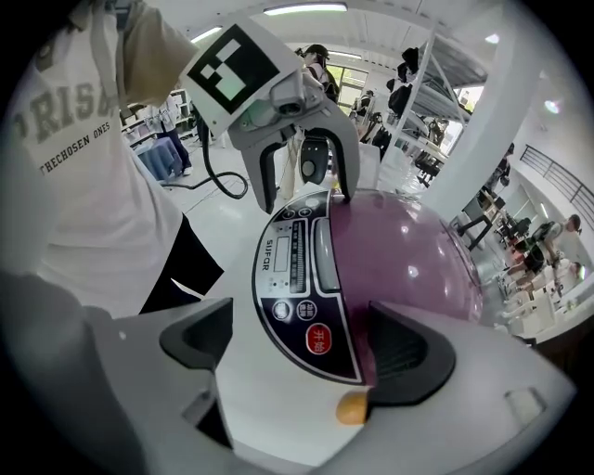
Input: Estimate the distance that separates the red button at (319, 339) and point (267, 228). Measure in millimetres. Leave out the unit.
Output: 124
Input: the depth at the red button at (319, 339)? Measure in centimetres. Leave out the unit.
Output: 8.9
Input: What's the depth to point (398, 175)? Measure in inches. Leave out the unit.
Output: 53.4
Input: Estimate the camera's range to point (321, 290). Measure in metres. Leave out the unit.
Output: 0.108
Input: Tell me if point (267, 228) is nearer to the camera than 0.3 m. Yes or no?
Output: yes
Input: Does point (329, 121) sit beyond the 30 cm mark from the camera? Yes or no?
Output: no
